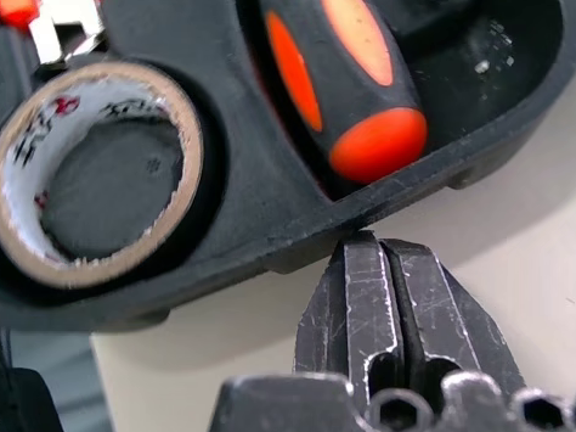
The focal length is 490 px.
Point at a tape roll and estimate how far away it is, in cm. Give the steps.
Location: (99, 93)
Opposite edges: (4, 250), (185, 95)
Size in pixels = sqrt((185 - 4)^2 + (250 - 95)^2) = 238 px
Real size ≈ 5.3 cm
Depth = focal length * real size / size in pixels = 490 * 5.3 / 238 = 10.9 cm
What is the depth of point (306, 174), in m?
0.106
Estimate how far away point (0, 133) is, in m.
0.115
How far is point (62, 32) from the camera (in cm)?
13.1
